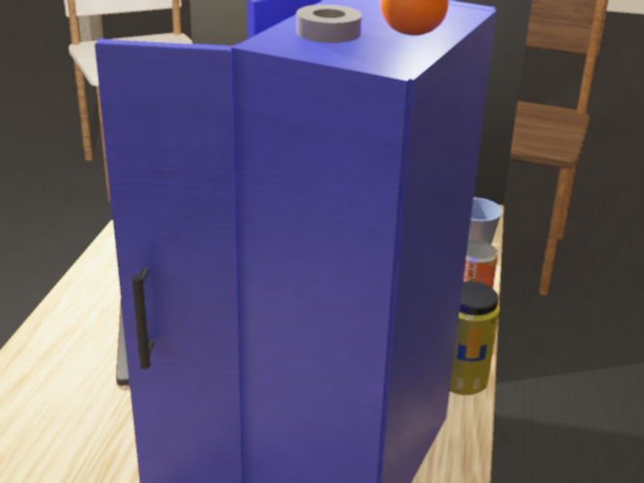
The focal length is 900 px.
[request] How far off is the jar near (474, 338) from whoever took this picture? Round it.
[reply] 121 centimetres
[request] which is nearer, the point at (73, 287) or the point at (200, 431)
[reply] the point at (200, 431)
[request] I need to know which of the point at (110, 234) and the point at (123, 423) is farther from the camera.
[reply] the point at (110, 234)
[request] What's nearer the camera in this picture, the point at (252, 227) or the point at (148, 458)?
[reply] the point at (252, 227)
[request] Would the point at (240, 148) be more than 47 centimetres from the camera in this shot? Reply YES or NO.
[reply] YES
